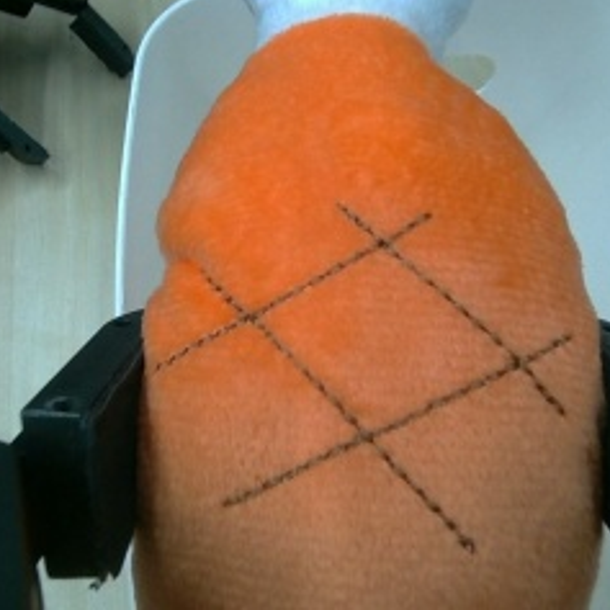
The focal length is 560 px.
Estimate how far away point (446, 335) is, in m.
0.069
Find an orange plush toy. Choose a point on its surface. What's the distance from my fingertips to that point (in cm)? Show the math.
Where the fingertips would meet: pixel (347, 333), depth ≈ 11.2 cm
Orange plush toy: pixel (369, 423), depth ≈ 6.6 cm
Forward = object depth - fingertip depth = 6.6 - 11.2 = -4.6 cm
Right of the fingertips ≈ -0.1 cm
Down from the fingertips ≈ 0.8 cm
Total distance = sqrt(forward^2 + right^2 + down^2) = sqrt((-4.6)^2 + (-0.1)^2 + 0.8^2) = 4.7 cm
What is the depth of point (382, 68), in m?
0.082
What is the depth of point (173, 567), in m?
0.071
